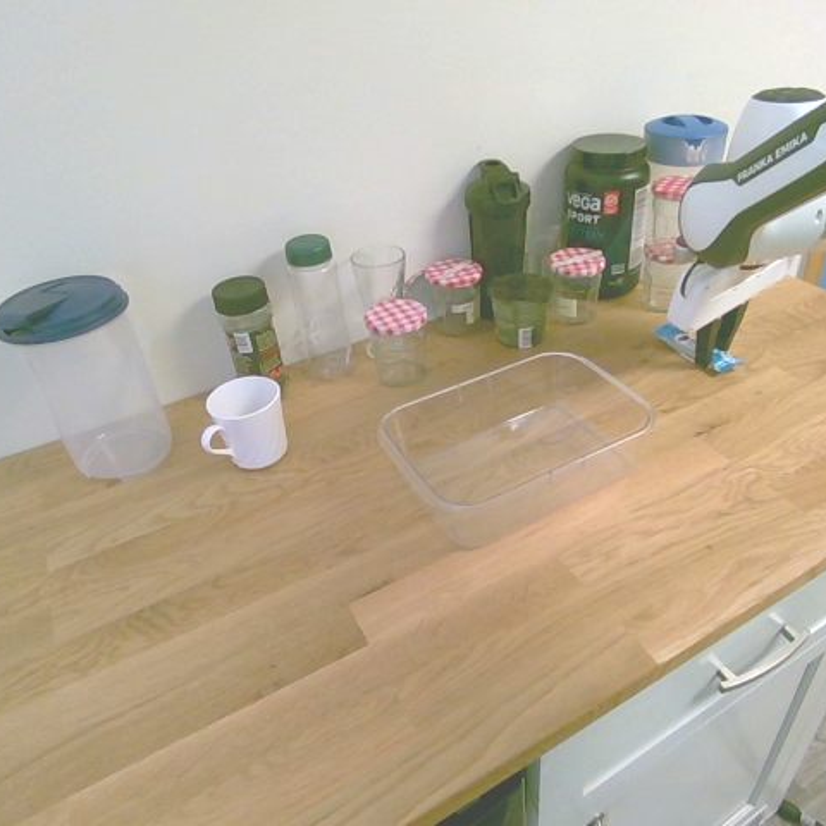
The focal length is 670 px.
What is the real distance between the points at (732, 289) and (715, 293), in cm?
3.1
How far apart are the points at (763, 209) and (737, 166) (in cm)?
5.1
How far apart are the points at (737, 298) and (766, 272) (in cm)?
5.2
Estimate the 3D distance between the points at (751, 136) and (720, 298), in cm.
18.5
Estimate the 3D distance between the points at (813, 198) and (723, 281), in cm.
24.6
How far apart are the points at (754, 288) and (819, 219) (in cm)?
21.5
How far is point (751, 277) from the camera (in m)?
0.811
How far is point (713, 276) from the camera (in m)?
0.759
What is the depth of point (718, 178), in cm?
61.0
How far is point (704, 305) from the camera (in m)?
0.781
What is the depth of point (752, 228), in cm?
58.9
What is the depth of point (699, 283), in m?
0.757
